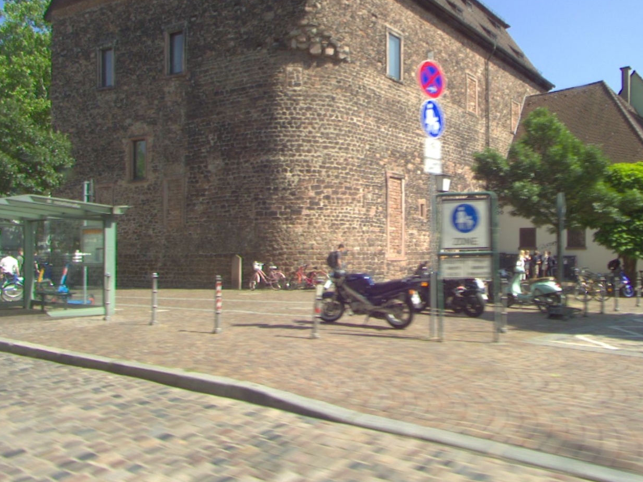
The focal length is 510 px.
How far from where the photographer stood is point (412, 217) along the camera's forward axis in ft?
83.4

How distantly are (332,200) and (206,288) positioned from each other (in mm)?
6826

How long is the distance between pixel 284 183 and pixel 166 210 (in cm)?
669

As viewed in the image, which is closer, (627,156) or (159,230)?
(159,230)

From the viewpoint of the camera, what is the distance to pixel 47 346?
7770 millimetres

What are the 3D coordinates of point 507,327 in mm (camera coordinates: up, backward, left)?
(-1566, -9334, -3506)

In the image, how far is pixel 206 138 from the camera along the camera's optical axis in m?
24.1

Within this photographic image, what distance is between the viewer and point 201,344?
24.6ft

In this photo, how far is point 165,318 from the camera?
10832 millimetres

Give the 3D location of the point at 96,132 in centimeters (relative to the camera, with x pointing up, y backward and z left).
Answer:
(540, -2834, 1149)

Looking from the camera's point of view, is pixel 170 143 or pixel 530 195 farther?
pixel 170 143

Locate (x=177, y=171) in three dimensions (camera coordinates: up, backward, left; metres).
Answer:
(3.09, -25.05, 6.62)

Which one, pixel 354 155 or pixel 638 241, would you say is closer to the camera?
pixel 638 241

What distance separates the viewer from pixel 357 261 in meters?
22.4

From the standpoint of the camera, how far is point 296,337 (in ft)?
25.8

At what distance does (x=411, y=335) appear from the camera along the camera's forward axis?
27.0 feet

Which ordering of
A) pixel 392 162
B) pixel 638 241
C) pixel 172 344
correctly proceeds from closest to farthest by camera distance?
pixel 172 344, pixel 638 241, pixel 392 162

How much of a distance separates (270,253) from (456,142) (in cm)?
1324

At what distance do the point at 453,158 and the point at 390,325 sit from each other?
21.0 meters

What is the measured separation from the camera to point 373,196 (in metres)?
23.3

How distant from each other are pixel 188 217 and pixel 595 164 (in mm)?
17474

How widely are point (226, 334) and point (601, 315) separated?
9.22 meters

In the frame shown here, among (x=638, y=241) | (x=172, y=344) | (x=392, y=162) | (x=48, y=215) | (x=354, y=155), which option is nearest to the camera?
(x=172, y=344)
